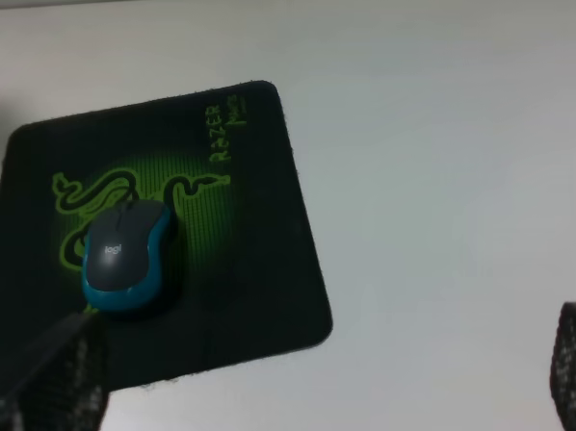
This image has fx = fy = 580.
How much more forward travel do the fingers need to be level with the mouse (cm)? Digits only.
26.7
can u tell if the mouse is left or right of gripper
left
